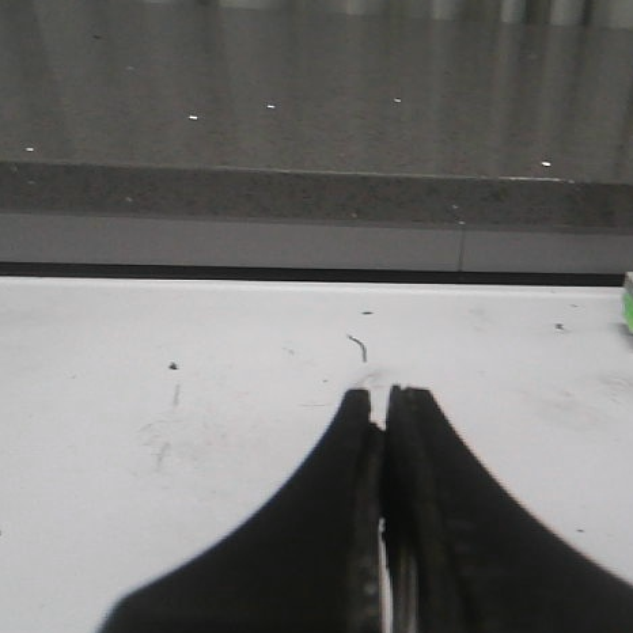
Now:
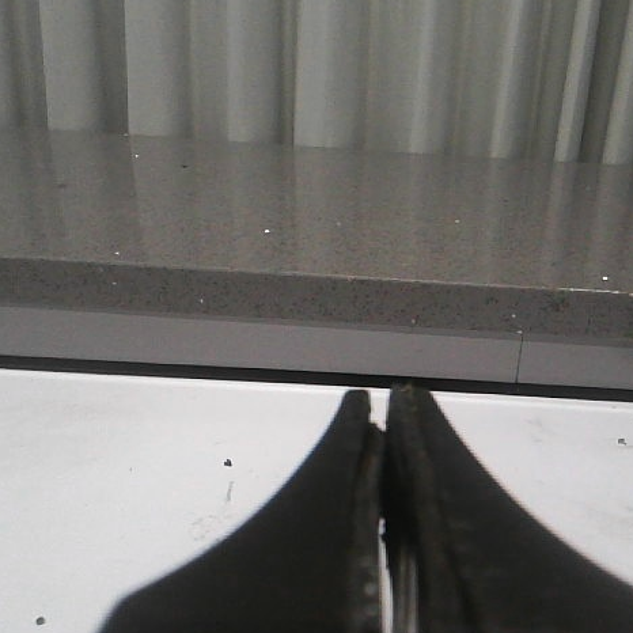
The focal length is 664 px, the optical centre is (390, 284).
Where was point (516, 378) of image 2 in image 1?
[459, 267]
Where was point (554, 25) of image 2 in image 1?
out of view
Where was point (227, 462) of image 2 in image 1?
[172, 365]
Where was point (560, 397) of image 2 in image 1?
[501, 283]
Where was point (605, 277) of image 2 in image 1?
[546, 163]
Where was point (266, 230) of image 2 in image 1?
[193, 116]
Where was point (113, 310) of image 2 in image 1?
[32, 212]
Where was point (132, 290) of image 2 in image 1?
[50, 190]
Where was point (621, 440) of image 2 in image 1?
[559, 326]
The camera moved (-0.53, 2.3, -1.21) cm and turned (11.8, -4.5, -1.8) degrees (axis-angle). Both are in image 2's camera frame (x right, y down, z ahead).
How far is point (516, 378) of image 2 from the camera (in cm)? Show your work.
Match in image 1: (459, 267)
Lens distortion: small
With the camera's turn undone = (459, 267) rotated by (-11.8, 4.5, 1.8) degrees = (512, 409)
Parallax in y = 409 − 378 = 31 px
Pixels from centre = 409 − 284 = 125 px
Depth = (focal length × move down − pixels from centre × move ahead) ÷ parallax = (664 × 2.3 − 125 × (-1.21)) ÷ 31 = (1527.2 − (-151.25)) ÷ 31 = 1678.45 ÷ 31 = 54.1 cm
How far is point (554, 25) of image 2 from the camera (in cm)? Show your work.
Match in image 1: out of view, so can't triangulate
Estimated depth ≈ 105.8 cm
